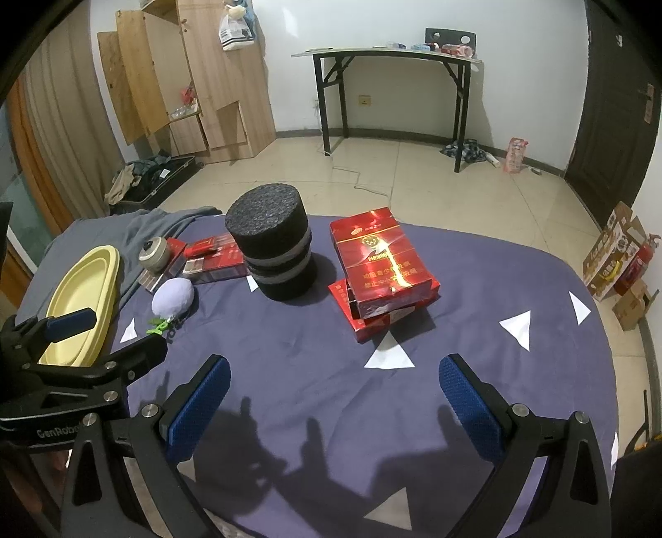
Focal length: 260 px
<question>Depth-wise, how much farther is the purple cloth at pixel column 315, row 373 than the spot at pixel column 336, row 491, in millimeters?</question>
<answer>65</answer>
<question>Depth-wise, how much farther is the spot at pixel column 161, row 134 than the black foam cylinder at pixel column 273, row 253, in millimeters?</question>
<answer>1297</answer>
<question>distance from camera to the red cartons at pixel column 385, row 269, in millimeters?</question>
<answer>178</answer>
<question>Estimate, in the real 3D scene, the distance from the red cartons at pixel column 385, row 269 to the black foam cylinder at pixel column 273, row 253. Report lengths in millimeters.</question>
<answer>88</answer>
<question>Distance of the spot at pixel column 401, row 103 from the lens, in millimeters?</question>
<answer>1391</answer>
